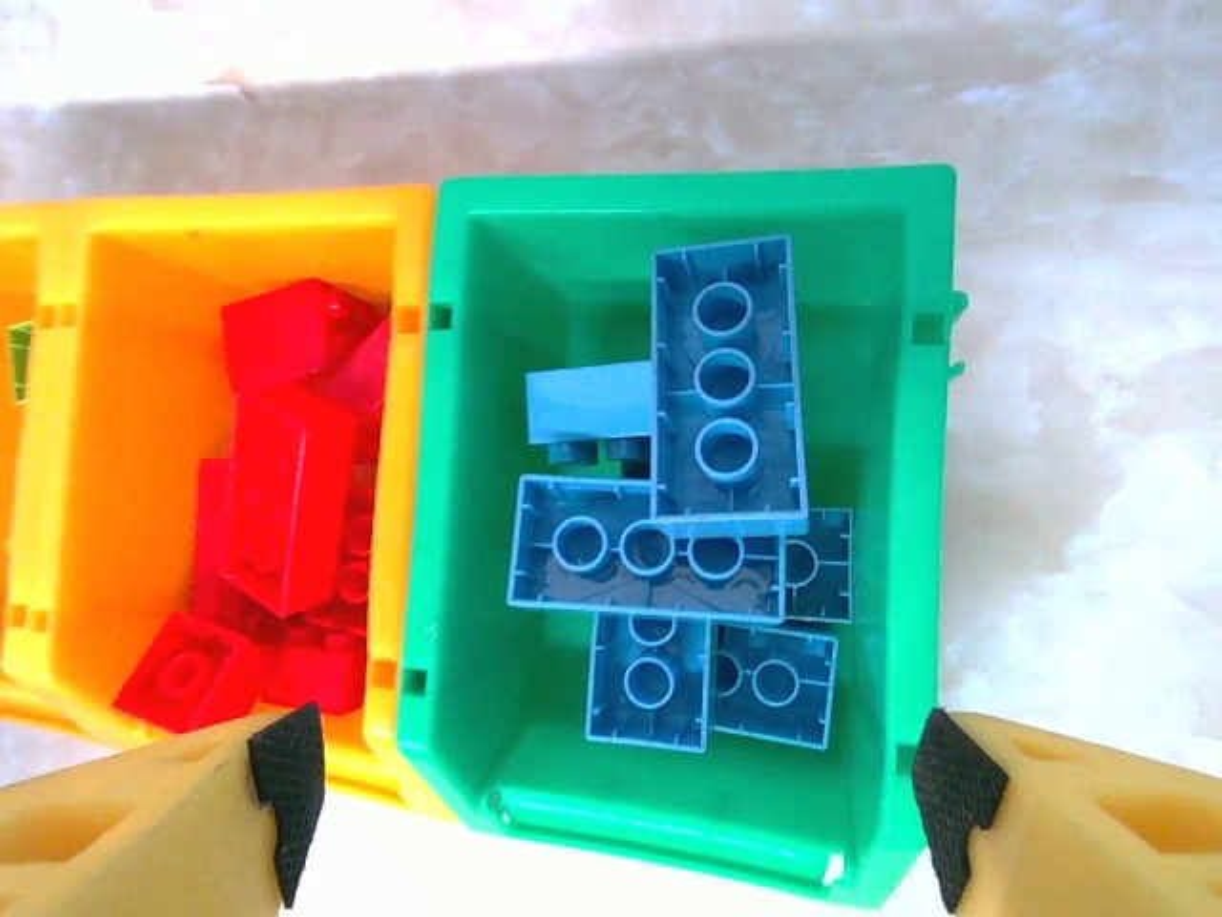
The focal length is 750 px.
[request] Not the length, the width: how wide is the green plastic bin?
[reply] The true width of the green plastic bin is 12.0 cm.
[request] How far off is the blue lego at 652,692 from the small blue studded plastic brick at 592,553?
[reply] The estimated distance from the blue lego at 652,692 to the small blue studded plastic brick at 592,553 is 4.6 cm.
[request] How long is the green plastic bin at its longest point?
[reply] Judging from the image, the green plastic bin is about 17.9 cm long.
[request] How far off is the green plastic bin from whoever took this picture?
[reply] From the viewpoint of this photo, the green plastic bin is 21.2 cm away.
